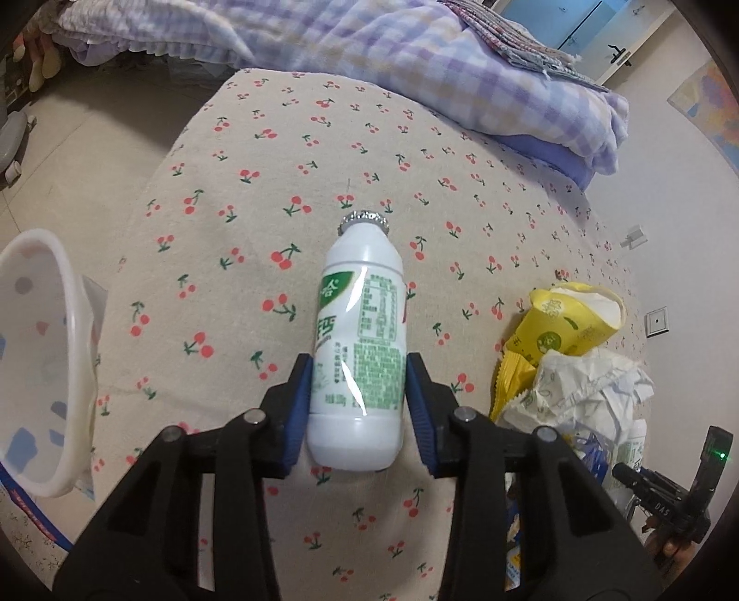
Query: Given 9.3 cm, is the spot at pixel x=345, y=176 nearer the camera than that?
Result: no
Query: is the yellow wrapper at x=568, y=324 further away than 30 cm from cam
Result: no
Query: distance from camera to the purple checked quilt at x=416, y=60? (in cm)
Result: 23 cm
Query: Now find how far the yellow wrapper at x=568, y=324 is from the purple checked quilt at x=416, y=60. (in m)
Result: 0.29 m
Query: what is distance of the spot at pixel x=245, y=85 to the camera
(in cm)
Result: 20 cm
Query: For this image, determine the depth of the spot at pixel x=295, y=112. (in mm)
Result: 198 mm
